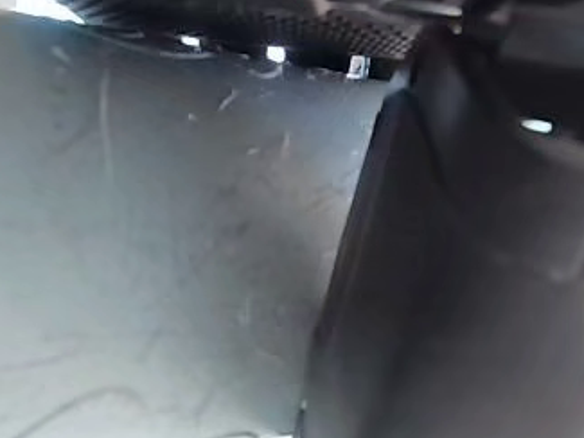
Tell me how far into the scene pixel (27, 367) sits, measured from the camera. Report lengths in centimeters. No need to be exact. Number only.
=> 7
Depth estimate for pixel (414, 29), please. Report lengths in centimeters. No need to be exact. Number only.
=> 7
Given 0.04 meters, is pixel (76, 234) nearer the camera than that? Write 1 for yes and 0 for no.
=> 0
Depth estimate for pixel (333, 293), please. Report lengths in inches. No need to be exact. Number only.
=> 3
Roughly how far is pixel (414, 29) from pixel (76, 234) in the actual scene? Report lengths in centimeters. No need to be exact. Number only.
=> 5
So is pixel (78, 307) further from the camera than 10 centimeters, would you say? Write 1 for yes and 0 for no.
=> 0
